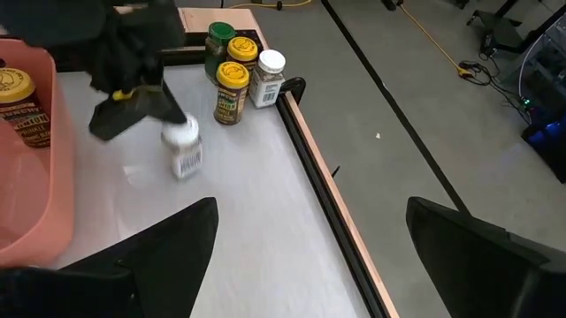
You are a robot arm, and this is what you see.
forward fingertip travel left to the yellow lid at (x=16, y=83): 249 mm
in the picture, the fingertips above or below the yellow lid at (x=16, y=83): Below
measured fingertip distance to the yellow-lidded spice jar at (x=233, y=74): 379 mm
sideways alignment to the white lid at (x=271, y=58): Left 35 mm
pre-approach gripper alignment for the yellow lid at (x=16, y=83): Left 328 mm, up 23 mm
